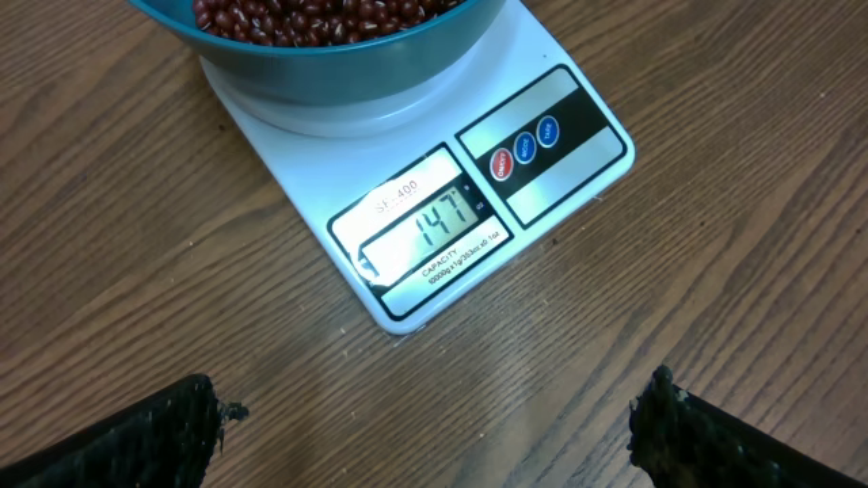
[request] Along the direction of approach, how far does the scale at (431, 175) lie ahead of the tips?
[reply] roughly 12.8 centimetres
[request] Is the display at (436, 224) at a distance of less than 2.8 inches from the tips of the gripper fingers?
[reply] no
